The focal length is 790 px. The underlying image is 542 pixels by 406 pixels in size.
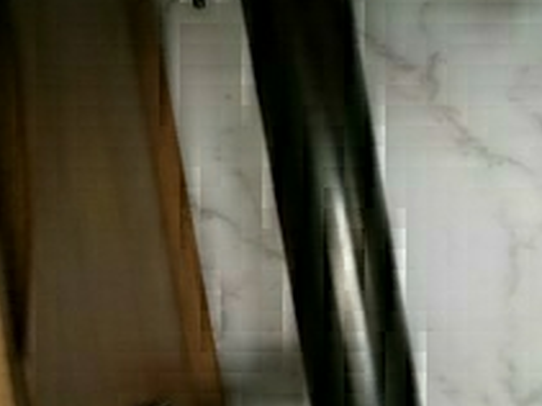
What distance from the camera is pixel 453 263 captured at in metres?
0.230

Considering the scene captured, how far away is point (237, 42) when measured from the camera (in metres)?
0.233

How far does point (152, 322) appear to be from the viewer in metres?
0.190

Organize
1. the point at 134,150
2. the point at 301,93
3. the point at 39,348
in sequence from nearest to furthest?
the point at 39,348
the point at 301,93
the point at 134,150

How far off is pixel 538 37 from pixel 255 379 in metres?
0.128

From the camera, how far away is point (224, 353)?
0.791 ft

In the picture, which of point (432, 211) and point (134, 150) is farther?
point (432, 211)

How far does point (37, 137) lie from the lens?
137mm

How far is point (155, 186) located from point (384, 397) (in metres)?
0.085

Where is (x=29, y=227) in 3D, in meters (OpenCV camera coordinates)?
(-0.040, 0.004, 0.129)

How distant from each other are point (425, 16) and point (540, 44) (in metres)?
0.033

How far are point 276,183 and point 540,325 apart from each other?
110 millimetres

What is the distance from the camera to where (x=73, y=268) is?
14.6 cm

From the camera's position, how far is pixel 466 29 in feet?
0.734

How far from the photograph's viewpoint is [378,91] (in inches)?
9.00

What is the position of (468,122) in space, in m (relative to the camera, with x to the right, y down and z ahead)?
(0.056, -0.023, 0.226)

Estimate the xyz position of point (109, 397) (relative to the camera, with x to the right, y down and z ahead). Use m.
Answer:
(-0.032, 0.038, 0.156)

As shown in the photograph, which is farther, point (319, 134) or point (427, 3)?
point (427, 3)

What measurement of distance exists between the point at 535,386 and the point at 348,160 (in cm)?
11.6

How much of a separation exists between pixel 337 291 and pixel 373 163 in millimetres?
26

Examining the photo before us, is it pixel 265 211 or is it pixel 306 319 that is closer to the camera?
pixel 306 319

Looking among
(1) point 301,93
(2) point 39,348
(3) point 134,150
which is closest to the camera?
(2) point 39,348

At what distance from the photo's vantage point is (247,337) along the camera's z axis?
0.788 feet
